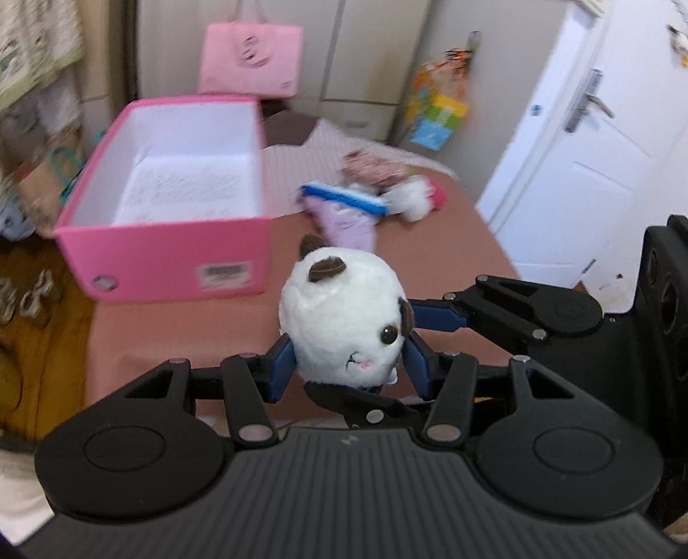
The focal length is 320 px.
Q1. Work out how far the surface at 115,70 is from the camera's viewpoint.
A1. Somewhere near 82.6cm.

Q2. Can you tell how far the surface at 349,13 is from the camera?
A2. About 88.1cm from the camera.

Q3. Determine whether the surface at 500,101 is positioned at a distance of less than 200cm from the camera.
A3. yes

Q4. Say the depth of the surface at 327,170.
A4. Depth: 51.8cm.

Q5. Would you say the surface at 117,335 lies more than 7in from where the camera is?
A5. yes

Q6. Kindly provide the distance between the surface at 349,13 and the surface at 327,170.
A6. About 82.0cm, straight-line.

